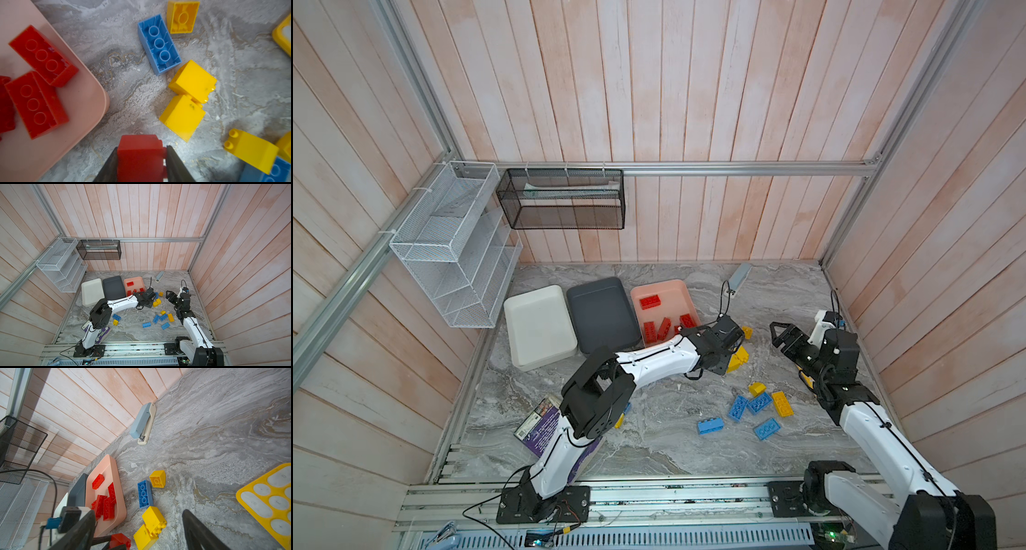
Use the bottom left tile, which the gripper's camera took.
Q: Find the distance between the spot at pixel (85, 429) and the camera.
A. 53.7 cm
B. 99.8 cm
C. 185.4 cm
A: A
Q: Report the depth value at the spot at pixel (233, 522).
A. 16.1 cm
B. 50.6 cm
C. 9.1 cm
D. 28.6 cm
A: A
Q: distance camera the spot at pixel (35, 516)
A. 56.3 cm
B. 199.9 cm
C. 85.9 cm
D. 131.0 cm
A: A
Q: how far behind the spot at pixel (106, 539), depth-wise, is the spot at pixel (43, 484)?
A. 42.0 cm
B. 84.8 cm
A: A
Q: Camera-to-spot at pixel (56, 436) range?
A. 30.4 cm
B. 54.3 cm
A: B
